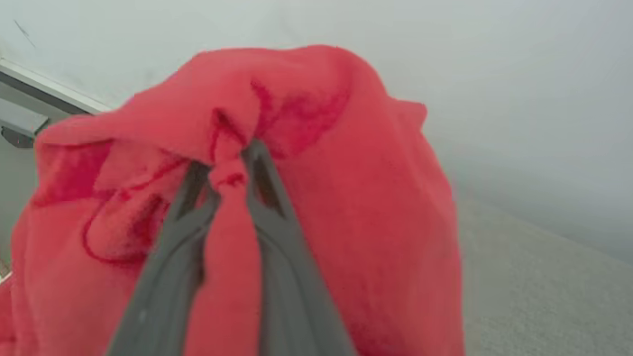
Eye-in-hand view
Seen from the camera, the surface at (547, 175) lies at a depth of 50cm.
From the camera, the surface at (85, 22) is more distant than the surface at (447, 22) by 11cm.
Between the surface at (574, 217) and the surface at (406, 5), the one more in the foreground is the surface at (406, 5).
